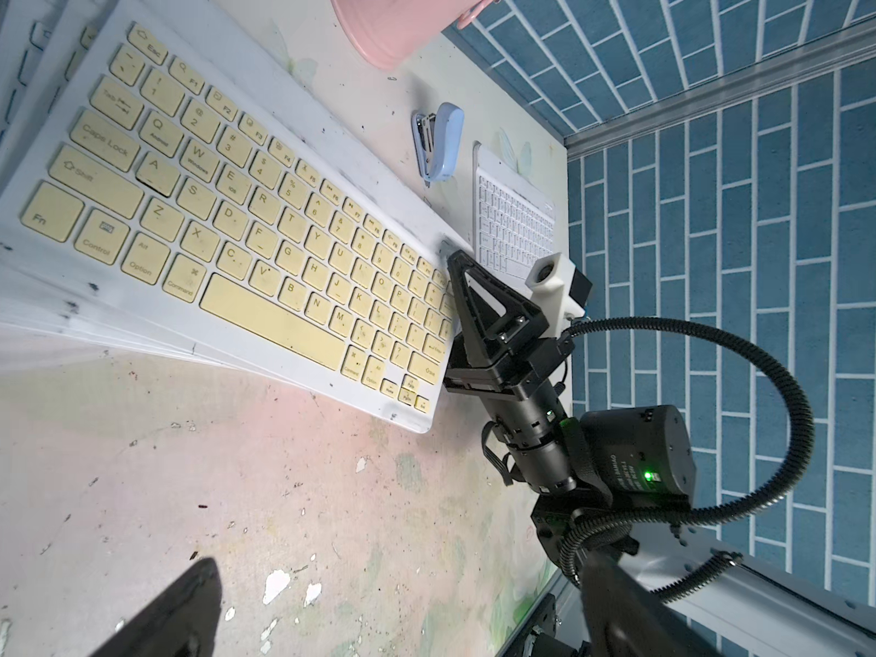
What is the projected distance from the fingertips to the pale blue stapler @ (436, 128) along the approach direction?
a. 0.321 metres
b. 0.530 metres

a

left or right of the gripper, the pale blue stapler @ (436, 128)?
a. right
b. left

a

